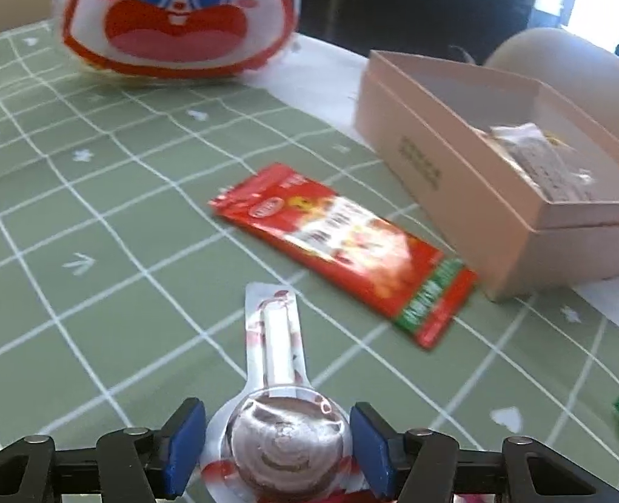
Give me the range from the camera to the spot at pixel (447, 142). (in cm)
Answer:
roughly 25.5 cm
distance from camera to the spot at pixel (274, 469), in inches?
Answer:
roughly 4.8 in
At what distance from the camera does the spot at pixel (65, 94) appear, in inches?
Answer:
roughly 13.7 in
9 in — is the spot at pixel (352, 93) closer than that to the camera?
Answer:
nope
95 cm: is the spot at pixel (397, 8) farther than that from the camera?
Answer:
yep
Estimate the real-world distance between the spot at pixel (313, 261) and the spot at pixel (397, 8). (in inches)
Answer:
roughly 84.8 in
